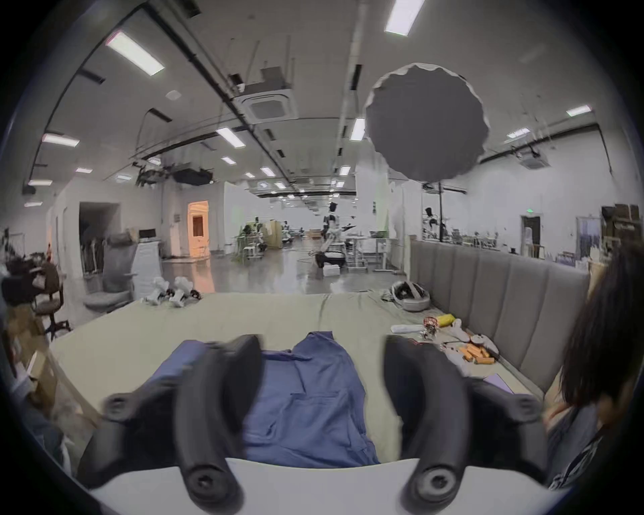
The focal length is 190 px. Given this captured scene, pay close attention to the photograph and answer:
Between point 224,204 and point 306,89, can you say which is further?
point 224,204

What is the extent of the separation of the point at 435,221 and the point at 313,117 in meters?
5.349

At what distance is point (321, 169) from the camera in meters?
7.939

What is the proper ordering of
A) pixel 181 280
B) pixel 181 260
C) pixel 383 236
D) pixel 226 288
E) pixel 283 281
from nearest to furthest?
pixel 181 280, pixel 226 288, pixel 283 281, pixel 383 236, pixel 181 260

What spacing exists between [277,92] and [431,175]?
2.900 meters

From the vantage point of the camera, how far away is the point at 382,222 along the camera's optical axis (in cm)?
409.8

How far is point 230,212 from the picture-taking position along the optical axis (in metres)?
6.708

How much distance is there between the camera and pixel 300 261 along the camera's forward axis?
5.386 meters

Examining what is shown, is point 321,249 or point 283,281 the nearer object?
point 283,281

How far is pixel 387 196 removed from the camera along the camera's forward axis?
3891mm

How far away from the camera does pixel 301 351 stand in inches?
23.47

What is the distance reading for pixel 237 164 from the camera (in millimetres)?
6958

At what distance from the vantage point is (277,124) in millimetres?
5967

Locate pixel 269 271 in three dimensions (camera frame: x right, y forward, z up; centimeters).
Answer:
(-123.7, 434.0, -30.6)

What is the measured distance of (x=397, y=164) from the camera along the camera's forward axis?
1.179m

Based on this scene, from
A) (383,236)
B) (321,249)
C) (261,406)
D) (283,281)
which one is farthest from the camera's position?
(321,249)

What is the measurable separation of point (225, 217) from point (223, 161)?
2560mm

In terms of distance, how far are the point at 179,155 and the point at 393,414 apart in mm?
8795

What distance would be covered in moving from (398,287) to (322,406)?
2.829 ft

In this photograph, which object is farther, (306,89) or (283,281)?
(306,89)

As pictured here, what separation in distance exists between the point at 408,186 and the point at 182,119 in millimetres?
7149

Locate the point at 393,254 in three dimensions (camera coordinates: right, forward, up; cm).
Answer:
(166.0, 426.1, 7.0)

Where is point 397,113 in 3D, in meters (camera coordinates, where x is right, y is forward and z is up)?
(0.465, 0.902, 0.893)
